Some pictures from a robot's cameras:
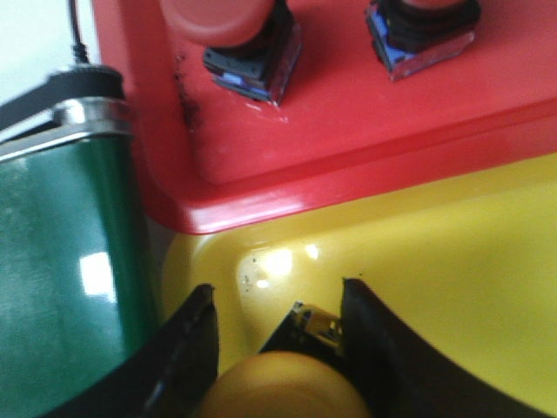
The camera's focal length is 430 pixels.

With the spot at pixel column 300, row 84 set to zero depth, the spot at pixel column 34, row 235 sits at -6 centimetres.
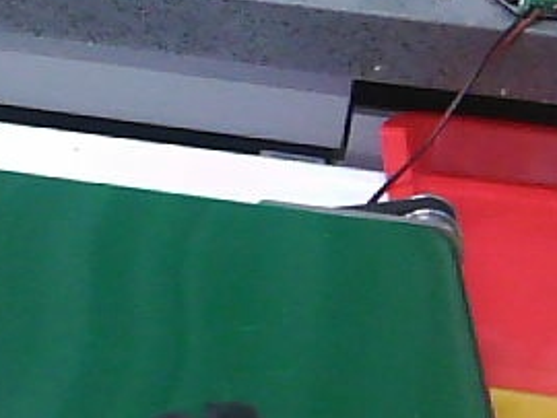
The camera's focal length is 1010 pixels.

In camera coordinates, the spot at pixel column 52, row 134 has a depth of 59 centimetres.
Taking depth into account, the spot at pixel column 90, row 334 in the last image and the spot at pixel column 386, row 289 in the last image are 10 centimetres apart.
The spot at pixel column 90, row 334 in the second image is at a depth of 31 centimetres.
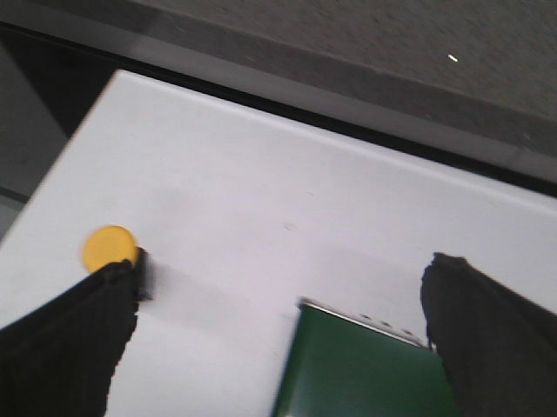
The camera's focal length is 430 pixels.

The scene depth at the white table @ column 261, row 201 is 40 centimetres.
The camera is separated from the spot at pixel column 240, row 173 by 41 centimetres.
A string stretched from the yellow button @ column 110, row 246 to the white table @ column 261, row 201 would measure 15 centimetres.
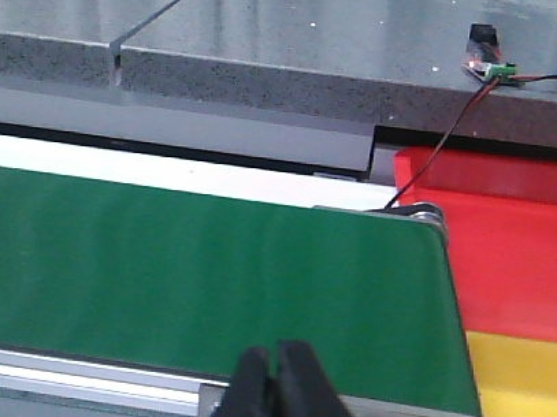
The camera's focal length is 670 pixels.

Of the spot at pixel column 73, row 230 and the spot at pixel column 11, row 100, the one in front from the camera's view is the spot at pixel column 73, row 230.
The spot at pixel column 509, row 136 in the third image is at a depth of 37 centimetres.
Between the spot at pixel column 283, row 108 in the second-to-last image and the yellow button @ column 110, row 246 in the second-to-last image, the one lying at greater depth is the spot at pixel column 283, row 108 in the second-to-last image.
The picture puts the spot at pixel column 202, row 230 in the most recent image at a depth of 36 centimetres.
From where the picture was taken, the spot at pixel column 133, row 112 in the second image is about 59 centimetres away.
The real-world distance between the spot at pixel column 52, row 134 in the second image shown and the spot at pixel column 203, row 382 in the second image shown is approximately 33 centimetres.
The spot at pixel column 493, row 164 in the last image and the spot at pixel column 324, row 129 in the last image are 14 centimetres apart.
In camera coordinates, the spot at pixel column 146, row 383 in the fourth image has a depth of 26 centimetres.
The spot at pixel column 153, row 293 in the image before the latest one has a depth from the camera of 35 centimetres.
